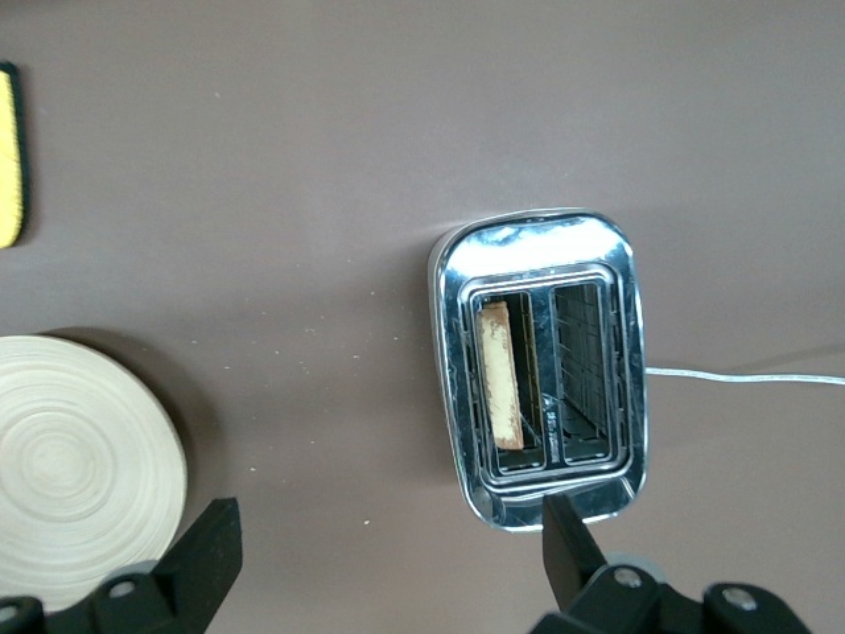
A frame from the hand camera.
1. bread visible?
Yep.
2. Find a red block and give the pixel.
I can't see the red block here.
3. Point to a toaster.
(530, 247)
